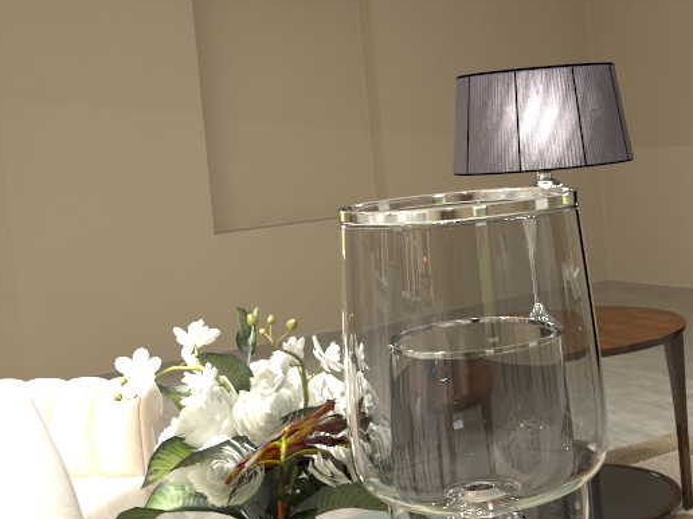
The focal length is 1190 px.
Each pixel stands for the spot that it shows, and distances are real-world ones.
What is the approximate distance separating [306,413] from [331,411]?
4 centimetres

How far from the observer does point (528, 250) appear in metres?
1.06

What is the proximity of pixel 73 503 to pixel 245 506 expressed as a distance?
12.3 inches

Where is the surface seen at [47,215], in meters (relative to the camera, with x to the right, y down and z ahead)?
(-1.42, -0.22, 5.84)

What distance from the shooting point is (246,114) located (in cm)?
642

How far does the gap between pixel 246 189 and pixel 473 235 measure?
5.45 m

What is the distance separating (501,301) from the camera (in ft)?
3.45

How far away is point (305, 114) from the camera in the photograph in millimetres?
6581

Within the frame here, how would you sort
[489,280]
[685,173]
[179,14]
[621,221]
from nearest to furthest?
[489,280] < [179,14] < [685,173] < [621,221]

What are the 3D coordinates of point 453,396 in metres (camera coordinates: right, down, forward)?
(0.09, 0.12, 1.06)

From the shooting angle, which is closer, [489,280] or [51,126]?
[489,280]

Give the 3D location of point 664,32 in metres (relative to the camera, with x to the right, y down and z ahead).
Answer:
(1.83, -1.31, 6.67)

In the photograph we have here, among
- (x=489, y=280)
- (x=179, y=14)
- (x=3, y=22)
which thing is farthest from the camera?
(x=179, y=14)

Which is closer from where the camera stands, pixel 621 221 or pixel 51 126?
pixel 51 126

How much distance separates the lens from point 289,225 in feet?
21.1

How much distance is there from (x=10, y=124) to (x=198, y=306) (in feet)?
4.24

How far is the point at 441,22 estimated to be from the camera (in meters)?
6.78

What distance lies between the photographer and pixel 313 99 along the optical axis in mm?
6598

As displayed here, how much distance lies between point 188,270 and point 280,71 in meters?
1.20

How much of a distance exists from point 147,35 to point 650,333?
378 cm

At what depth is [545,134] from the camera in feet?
9.32

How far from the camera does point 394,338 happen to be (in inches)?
42.5

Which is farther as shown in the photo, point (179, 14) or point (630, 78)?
point (630, 78)
